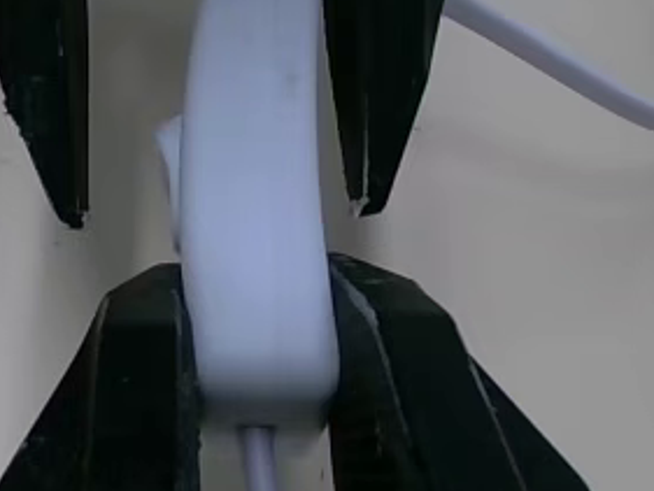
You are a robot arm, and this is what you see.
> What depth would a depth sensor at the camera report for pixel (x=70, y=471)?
6.6cm
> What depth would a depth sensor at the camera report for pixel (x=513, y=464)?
7.0cm
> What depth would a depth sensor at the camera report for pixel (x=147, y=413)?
6.8cm
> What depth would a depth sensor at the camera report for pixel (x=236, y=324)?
8.0cm
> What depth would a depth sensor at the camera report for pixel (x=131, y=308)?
7.8cm
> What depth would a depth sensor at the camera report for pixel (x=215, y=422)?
8.2cm
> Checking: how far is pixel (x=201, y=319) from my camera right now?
8.1cm
